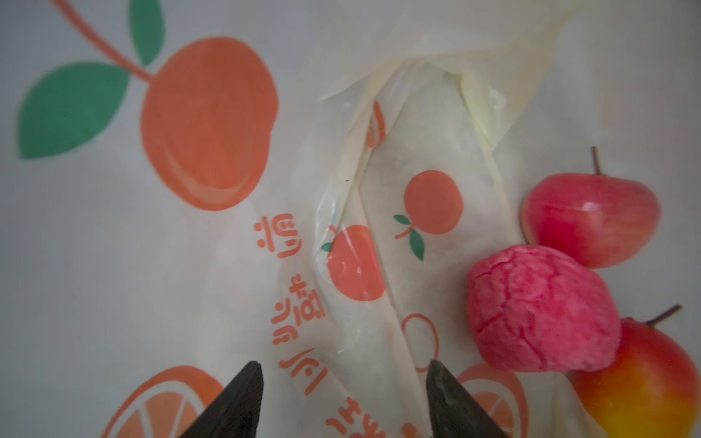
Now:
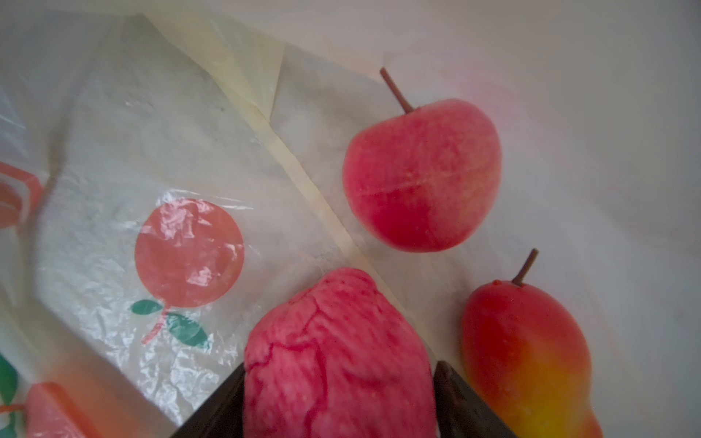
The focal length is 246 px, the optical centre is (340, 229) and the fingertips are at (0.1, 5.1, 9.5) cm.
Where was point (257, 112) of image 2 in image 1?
[488, 143]
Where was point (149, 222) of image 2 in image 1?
[419, 175]
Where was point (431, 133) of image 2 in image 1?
[603, 189]
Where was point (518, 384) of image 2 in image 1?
[610, 382]
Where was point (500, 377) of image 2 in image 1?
[597, 374]
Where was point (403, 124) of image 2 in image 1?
[589, 178]
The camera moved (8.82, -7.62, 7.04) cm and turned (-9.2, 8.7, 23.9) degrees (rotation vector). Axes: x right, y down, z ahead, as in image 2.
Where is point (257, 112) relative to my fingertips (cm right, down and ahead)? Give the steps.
Same point in image 1: (488, 143)
Lens distortion: small
Corrected for the turn = (488, 143) rotated by (9.2, -8.7, -23.9) degrees = (397, 56)
Shift in x = 397 - 257 = 140 px
Pixels from centre = 397 - 340 = 57 px
Depth = (focal length · move right - pixels from centre · move ahead) / shift = (246 · 8.82 - 57 · 7.04) / 140 = (2169.72 - 401.28) / 140 = 1768.44 / 140 = 12.6 cm
Right of the camera ≈ -4.2 cm
Down from the camera ≈ -5.6 cm
Offset = (right, down, depth) - fingertips = (-4.2, -5.6, 12.6) - (0.1, 5.1, 9.5) = (-4.3, -10.7, 3.1) cm
Between the fingers? no
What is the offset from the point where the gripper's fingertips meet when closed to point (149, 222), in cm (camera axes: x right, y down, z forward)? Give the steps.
Same point in image 1: (419, 175)
Lens distortion: small
Corrected for the turn = (419, 175) rotated by (9.2, -8.7, -23.9) degrees = (346, 114)
Shift in x = 346 - 149 = 197 px
Pixels from centre = 346 - 340 = 6 px
Depth = (focal length · move right - pixels from centre · move ahead) / shift = (246 · 8.82 - 6 · 7.04) / 197 = (2169.72 - 42.24) / 197 = 2127.48 / 197 = 10.8 cm
Right of the camera = (x - centre x) · depth / focal length = (149 - 340) · 10.8 / 246 = -8.4 cm
Down from the camera = (y - centre y) · depth / focal length = (222 - 229) · 10.8 / 246 = -0.3 cm
Offset = (right, down, depth) - fingertips = (-8.4, -0.3, 10.8) - (0.1, 5.1, 9.5) = (-8.5, -5.4, 1.3) cm
Between the fingers? no
